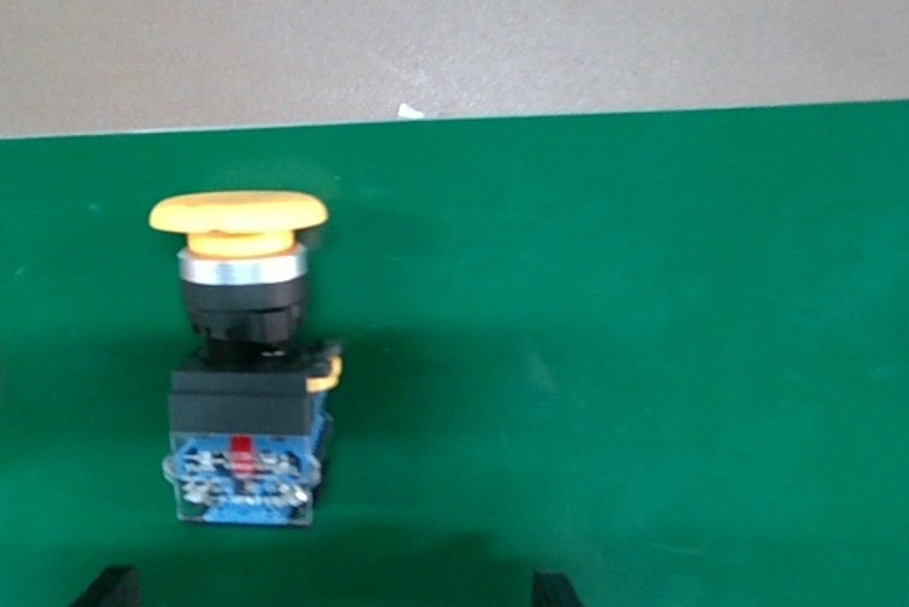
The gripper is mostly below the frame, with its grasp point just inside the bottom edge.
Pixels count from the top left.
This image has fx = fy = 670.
**Question:** Tell me the distance between the camera and the yellow-capped button at [227, 223]. (Unit: centimetres) Use a full sentence.
**Answer:** Seen from the camera, the yellow-capped button at [227, 223] lies at a depth of 14.7 centimetres.

**Question:** The yellow-capped button at [227, 223] is the target. How far do I shift sideways and vertically to align? (Unit: centimetres) Use a full sentence.
**Answer:** Aligning the claw with the yellow-capped button at [227, 223] in the tool frame takes 2.4 centimetres left and 8.7 centimetres up.

